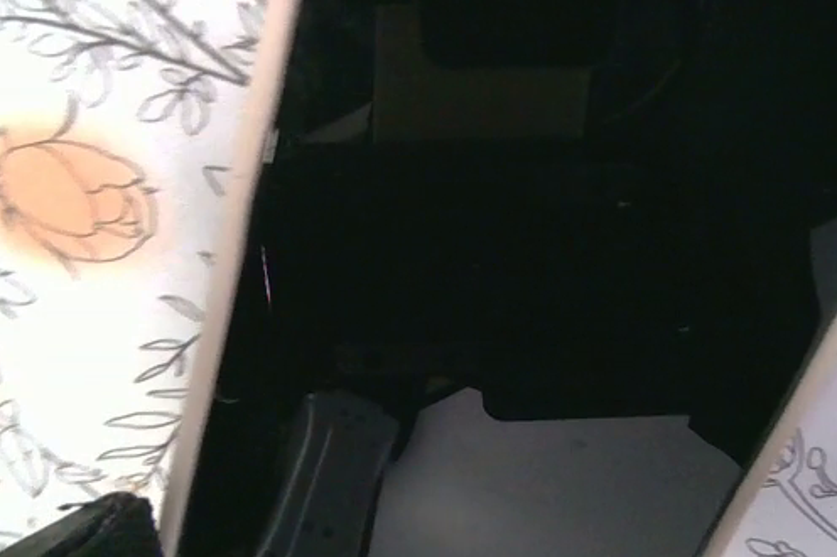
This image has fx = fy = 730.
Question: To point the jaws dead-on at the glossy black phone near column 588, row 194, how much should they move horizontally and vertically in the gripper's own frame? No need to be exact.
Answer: 1cm to the right, then 4cm up

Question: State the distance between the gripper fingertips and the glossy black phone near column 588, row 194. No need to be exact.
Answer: about 4cm

